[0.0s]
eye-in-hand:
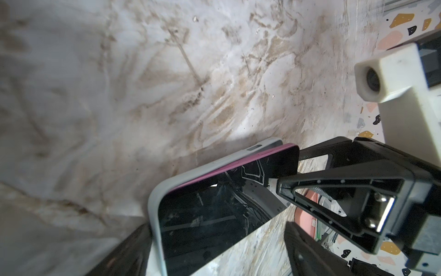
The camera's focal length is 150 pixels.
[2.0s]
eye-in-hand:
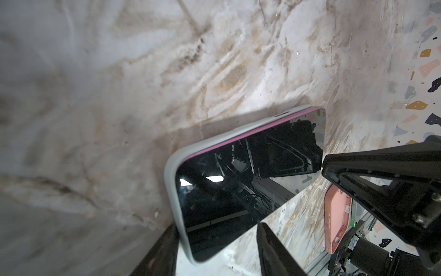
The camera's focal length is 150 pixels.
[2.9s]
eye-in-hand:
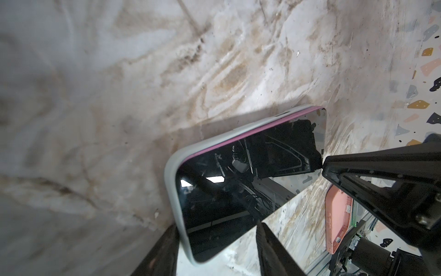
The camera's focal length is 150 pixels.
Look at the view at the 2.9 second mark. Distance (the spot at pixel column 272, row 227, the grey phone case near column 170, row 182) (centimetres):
13.4
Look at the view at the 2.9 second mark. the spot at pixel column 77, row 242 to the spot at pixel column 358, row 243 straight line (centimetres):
51.5
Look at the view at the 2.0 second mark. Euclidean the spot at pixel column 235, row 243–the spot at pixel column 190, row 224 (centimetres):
6.9
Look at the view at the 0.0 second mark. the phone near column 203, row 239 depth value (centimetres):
10.7
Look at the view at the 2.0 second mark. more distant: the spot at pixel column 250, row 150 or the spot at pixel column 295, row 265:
spot at pixel column 250, row 150
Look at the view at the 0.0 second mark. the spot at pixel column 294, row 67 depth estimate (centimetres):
18.3
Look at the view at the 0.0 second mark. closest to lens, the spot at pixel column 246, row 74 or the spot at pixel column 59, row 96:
spot at pixel column 59, row 96
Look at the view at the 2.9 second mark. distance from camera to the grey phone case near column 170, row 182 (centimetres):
7.6
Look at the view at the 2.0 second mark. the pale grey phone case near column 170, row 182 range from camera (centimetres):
7.6
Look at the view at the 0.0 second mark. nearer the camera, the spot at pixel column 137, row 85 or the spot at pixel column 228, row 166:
spot at pixel column 137, row 85
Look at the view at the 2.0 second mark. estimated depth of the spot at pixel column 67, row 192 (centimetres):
6.4
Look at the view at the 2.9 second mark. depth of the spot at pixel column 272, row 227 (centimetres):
16.2
